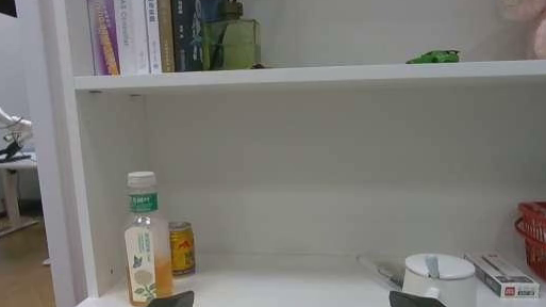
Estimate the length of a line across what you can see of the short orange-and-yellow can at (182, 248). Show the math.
Real size: about 9.4 cm
Opposite edges: (180, 222), (184, 274)
Apparent size = sqrt((184 - 180)^2 + (274 - 222)^2) = 52 px
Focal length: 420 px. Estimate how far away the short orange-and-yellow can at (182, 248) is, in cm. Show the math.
Distance = focal length * real size / apparent size = 420 * 9.4 / 52 = 75.9 cm
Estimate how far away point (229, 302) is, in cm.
66.0
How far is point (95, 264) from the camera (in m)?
0.67
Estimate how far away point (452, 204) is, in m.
0.80
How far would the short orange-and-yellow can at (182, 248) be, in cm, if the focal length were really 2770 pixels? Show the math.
Distance = focal length * real size / apparent size = 2770 * 9.4 / 52 = 500.7 cm
